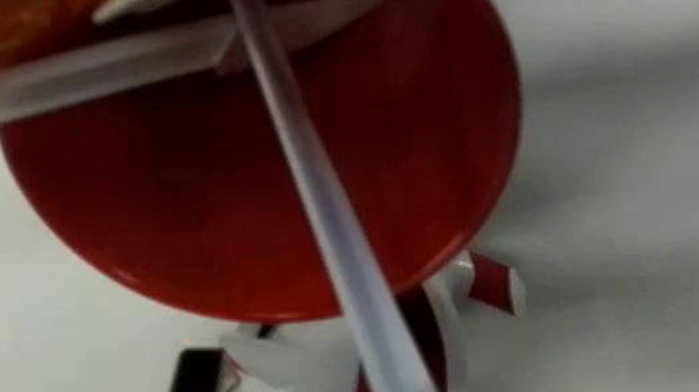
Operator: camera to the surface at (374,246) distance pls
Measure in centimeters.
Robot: It's 19.6 cm away.
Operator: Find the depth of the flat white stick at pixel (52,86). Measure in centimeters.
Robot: Depth: 15.3 cm.
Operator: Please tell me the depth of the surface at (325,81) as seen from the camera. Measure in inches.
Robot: The camera is 9.4 in from the surface at (325,81).
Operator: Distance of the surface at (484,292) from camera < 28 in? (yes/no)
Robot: yes
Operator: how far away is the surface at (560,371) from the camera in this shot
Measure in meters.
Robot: 0.358 m, roughly.
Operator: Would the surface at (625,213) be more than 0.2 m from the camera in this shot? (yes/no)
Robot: yes
